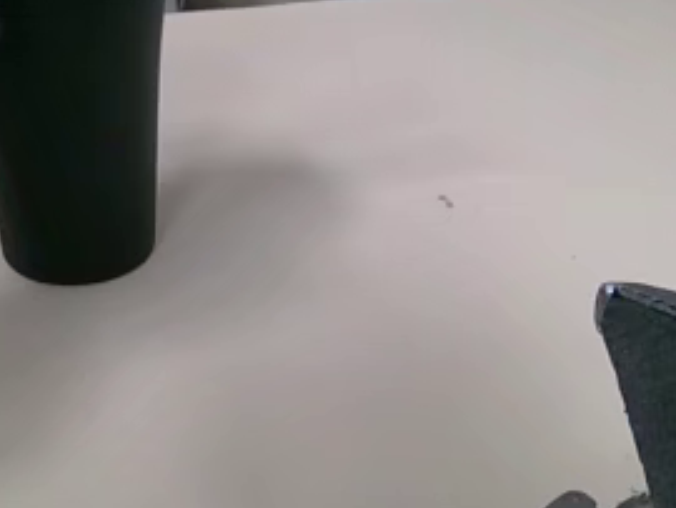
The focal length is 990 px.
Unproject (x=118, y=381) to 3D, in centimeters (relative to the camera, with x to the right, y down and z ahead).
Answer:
(-6.7, 4.0, 29.8)

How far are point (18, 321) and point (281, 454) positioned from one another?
0.110 metres

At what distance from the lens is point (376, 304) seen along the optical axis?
1.129 feet

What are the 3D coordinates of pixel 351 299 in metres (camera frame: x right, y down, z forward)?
(0.004, 0.016, 0.347)

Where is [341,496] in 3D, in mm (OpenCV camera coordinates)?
(1, 63, 260)

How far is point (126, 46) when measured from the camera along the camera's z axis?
0.301 metres

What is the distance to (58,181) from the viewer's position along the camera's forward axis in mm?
318

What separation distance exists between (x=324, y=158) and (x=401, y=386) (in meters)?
0.164

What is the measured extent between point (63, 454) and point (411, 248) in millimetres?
162

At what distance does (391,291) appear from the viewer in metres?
0.353

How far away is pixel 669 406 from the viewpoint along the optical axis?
0.314 ft

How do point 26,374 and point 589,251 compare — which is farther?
point 589,251

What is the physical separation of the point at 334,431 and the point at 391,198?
0.150 meters

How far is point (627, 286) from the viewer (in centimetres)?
10.6

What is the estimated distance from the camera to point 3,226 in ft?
1.113

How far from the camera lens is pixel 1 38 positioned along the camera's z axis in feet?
0.926

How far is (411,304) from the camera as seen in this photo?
1.132 ft

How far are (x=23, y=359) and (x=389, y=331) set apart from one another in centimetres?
11.9

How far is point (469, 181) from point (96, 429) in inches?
8.30
